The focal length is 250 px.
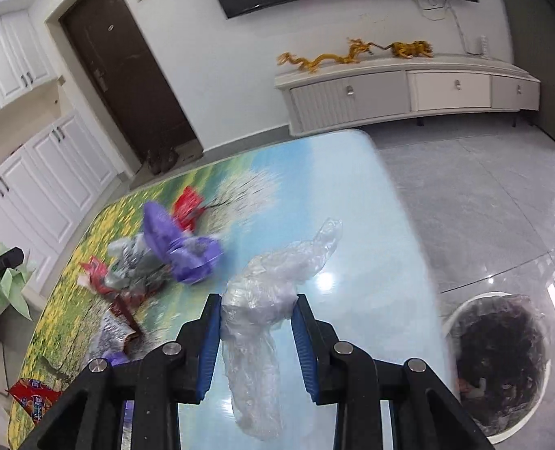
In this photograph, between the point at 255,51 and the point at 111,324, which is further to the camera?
the point at 255,51

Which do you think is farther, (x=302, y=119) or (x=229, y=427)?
(x=302, y=119)

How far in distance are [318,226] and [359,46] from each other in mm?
1249

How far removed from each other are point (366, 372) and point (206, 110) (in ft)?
5.192

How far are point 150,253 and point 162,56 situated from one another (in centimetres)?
143.6

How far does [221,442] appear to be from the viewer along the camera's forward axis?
0.121 metres

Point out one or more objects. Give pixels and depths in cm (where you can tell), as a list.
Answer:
- white bin (498, 362)
- flower-print table (342, 183): 27.6 cm
- crumpled clear plastic bag (261, 305)
- snack packet (35, 396)
- dark door (127, 74): 161.1 cm
- white sideboard (403, 92): 99.3 cm

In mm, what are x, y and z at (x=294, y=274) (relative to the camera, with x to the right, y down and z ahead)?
(8, 23, 116)

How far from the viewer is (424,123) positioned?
4.013 ft

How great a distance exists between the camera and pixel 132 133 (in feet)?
6.646

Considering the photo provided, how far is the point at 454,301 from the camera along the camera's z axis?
537 mm

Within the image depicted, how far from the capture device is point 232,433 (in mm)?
124

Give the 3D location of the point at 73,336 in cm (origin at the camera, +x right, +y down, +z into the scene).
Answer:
(-27.4, 14.9, 22.8)

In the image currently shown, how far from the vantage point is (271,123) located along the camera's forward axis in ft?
4.723

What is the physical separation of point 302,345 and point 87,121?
100.04 inches

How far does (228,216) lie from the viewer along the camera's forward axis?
299mm

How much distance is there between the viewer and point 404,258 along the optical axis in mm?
186

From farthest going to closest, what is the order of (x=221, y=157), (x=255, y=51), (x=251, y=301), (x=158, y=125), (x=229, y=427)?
(x=158, y=125), (x=221, y=157), (x=255, y=51), (x=229, y=427), (x=251, y=301)
